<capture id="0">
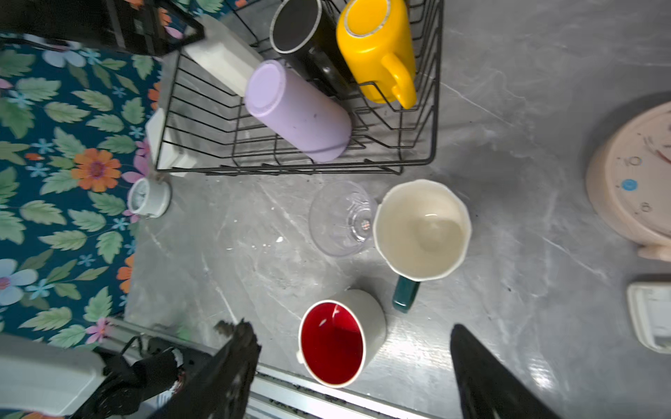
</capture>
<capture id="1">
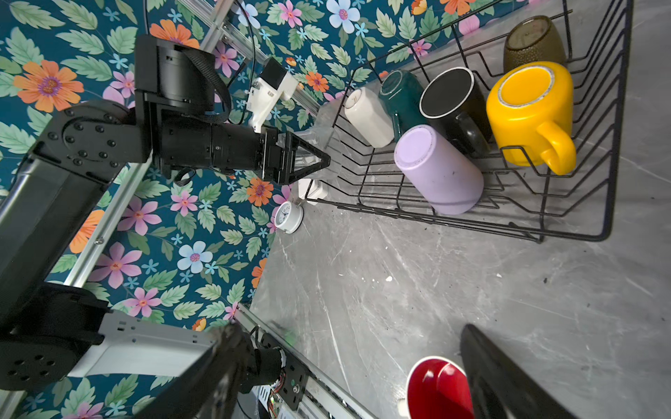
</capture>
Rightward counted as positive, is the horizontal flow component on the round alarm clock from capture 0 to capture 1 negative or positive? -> Positive.
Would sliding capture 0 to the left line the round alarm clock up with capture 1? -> No.
